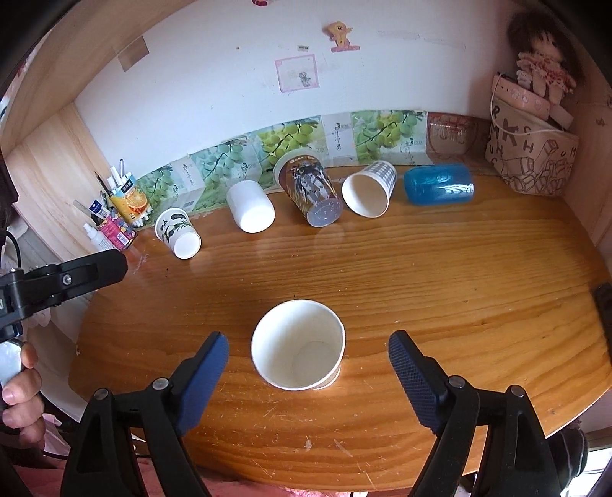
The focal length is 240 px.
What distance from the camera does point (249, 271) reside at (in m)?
0.33

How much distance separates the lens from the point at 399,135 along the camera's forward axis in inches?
15.92

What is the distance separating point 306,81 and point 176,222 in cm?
34.7

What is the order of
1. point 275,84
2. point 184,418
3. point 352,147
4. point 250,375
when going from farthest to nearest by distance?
point 352,147 > point 275,84 > point 250,375 > point 184,418

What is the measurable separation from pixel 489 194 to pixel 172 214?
0.58 m

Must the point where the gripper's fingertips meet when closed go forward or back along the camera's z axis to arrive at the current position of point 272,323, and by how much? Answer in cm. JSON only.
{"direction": "forward", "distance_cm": 6.5}

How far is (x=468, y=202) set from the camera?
32.4 cm

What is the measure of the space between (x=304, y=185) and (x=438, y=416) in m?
0.32

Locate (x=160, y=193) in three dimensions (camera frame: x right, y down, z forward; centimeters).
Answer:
(-41.6, -21.4, 53.7)

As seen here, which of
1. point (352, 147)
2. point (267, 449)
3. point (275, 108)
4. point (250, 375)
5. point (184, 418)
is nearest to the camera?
point (184, 418)

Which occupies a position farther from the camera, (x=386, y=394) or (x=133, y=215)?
(x=133, y=215)

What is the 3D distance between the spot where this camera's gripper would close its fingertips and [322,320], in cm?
6.8

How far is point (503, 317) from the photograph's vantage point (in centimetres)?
20.9

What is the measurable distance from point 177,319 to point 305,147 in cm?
40.6

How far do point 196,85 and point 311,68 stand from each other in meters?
0.23

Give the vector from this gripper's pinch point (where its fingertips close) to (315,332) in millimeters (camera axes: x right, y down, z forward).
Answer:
(5, 25, 96)

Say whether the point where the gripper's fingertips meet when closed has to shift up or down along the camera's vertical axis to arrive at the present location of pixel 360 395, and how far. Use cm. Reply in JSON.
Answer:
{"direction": "down", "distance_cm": 8.9}

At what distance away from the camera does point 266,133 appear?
1.384 feet

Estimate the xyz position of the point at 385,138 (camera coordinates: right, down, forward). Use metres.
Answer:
(0.156, -0.271, 0.415)

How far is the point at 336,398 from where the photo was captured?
0.21 metres

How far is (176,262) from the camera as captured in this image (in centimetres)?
38.5

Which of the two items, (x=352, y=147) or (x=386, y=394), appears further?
(x=352, y=147)

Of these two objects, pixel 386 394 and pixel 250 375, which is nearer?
pixel 386 394

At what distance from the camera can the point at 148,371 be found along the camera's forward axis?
26.4cm

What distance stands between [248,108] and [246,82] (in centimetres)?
5.7

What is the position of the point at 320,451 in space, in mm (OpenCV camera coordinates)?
(11, 177, 180)

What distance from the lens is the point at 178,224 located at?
0.35 metres
